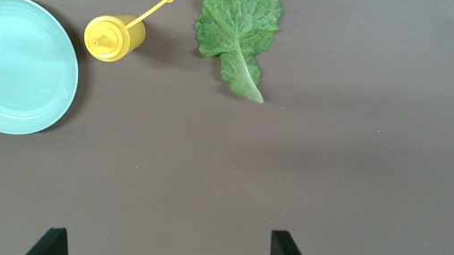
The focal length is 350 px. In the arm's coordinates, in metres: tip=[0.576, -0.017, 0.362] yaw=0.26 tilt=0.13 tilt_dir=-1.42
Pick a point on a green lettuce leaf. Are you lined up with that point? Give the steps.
Green lettuce leaf: pixel (238, 25)
Where the gripper would land: (188, 93)
Error right in the image: about 0.069 m
Error up in the image: about 0.097 m
Image right, in the arm's axes = (cos(yaw), sin(yaw)) = (cos(0.26), sin(0.26)) = (0.966, 0.257)
Image up, in the arm's axes = (-sin(yaw), cos(yaw)) = (-0.257, 0.966)
Move = error right * image right + error up * image up = 0.069 * (0.966, 0.257) + 0.097 * (-0.257, 0.966) = (0.042, 0.111) m
Goal = tip + move = (0.576, -0.017) + (0.042, 0.111) = (0.618, 0.094) m
Length of the move = sqrt(0.042^2 + 0.111^2) = 0.119 m
Lined up (within 0.02 m)? 0.119 >= 0.02, so no
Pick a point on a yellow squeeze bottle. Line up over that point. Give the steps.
Yellow squeeze bottle: pixel (112, 36)
Where the gripper would land: (188, 93)
Error right in the image: about -0.071 m
Error up in the image: about 0.088 m
Image right, in the arm's axes = (cos(yaw), sin(yaw)) = (cos(0.26), sin(0.26)) = (0.966, 0.257)
Image up, in the arm's axes = (-sin(yaw), cos(yaw)) = (-0.257, 0.966)
Move = error right * image right + error up * image up = -0.071 * (0.966, 0.257) + 0.088 * (-0.257, 0.966) = (-0.091, 0.067) m
Goal = tip + move = (0.576, -0.017) + (-0.091, 0.067) = (0.485, 0.050) m
Length of the move = sqrt((-0.091)^2 + 0.067^2) = 0.113 m
Lined up already (within 0.02 m)? 0.113 >= 0.02, so no
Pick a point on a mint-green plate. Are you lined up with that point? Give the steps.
Mint-green plate: pixel (6, 58)
Where the gripper would land: (188, 93)
Error right in the image: about -0.261 m
Error up in the image: about 0.055 m
Image right, in the arm's axes = (cos(yaw), sin(yaw)) = (cos(0.26), sin(0.26)) = (0.966, 0.257)
Image up, in the arm's axes = (-sin(yaw), cos(yaw)) = (-0.257, 0.966)
Move = error right * image right + error up * image up = -0.261 * (0.966, 0.257) + 0.055 * (-0.257, 0.966) = (-0.266, -0.014) m
Goal = tip + move = (0.576, -0.017) + (-0.266, -0.014) = (0.310, -0.031) m
Length of the move = sqrt((-0.266)^2 + (-0.014)^2) = 0.266 m
Lined up (within 0.02 m)? 0.266 >= 0.02, so no
